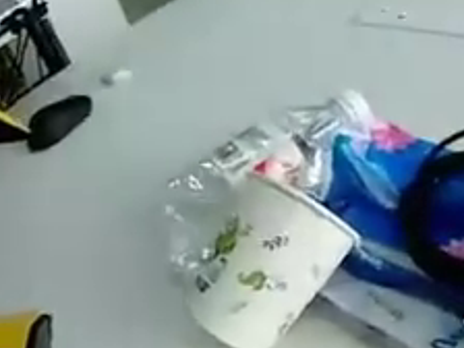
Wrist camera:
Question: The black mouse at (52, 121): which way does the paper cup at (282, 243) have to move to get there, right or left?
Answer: Left.

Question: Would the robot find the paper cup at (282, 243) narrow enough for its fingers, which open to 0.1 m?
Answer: Yes.

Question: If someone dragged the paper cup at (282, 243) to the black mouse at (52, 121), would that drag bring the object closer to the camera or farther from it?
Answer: Farther.

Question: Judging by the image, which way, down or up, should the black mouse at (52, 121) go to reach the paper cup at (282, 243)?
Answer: Down.

